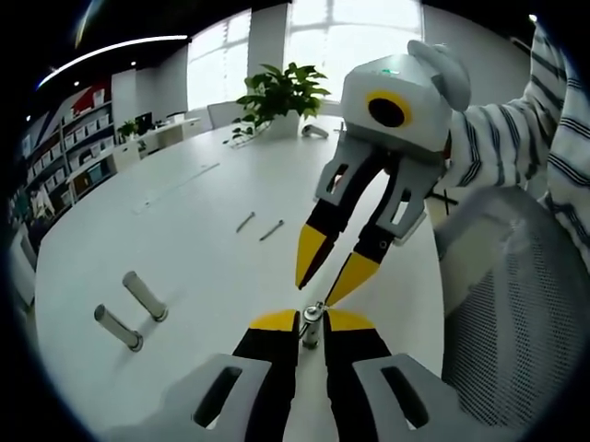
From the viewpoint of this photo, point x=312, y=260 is 142 millimeters away.
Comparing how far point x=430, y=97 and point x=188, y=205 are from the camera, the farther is point x=188, y=205.
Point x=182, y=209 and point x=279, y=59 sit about 2692 millimeters from each other.
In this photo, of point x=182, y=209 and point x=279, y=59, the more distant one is point x=279, y=59.
